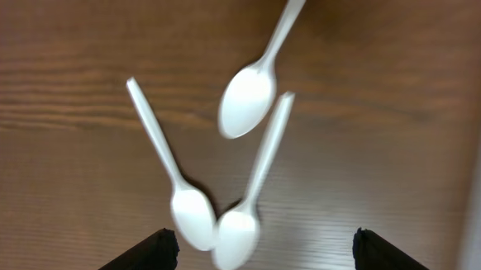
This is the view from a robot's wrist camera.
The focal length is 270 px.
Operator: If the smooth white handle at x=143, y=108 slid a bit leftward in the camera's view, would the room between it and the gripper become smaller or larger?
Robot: larger
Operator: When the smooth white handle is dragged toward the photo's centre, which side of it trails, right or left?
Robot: left
